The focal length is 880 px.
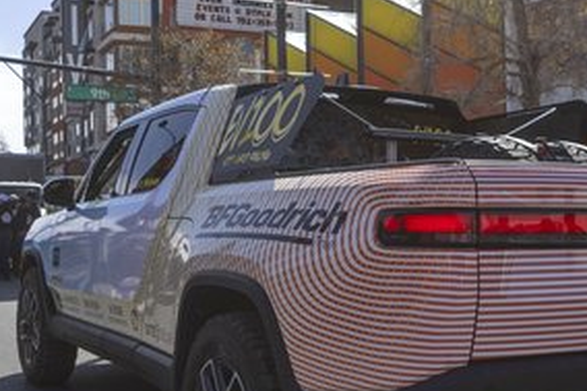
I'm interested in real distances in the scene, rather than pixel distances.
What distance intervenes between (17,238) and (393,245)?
52.5 ft

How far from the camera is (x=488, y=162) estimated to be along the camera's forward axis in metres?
2.78

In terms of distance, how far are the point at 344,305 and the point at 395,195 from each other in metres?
0.39

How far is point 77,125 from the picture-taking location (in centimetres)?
7511

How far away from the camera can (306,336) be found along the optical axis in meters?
2.91

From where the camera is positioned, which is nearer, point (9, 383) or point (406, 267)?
point (406, 267)

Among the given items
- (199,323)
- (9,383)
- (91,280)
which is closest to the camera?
(199,323)

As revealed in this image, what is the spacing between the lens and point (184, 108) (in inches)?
184

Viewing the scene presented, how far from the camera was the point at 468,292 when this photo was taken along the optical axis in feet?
8.66

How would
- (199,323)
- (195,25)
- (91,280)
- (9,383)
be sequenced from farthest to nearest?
(195,25), (9,383), (91,280), (199,323)

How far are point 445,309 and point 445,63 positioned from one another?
421 inches

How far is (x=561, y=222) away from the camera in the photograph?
2.77m

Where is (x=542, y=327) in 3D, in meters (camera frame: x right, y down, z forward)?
(0.76, 0.41, 2.73)

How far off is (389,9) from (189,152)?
15.4 metres

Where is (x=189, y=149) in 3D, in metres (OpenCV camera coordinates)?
(-0.52, -0.23, 4.37)

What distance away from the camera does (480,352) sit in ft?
8.72

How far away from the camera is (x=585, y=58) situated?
38.8ft

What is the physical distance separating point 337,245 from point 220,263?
829 mm

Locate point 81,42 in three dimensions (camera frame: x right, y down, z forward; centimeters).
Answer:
(-1549, -1117, 6414)

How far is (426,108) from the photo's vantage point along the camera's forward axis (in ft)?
16.2

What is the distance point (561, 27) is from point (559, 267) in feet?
29.8

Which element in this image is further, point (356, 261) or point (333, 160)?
point (333, 160)
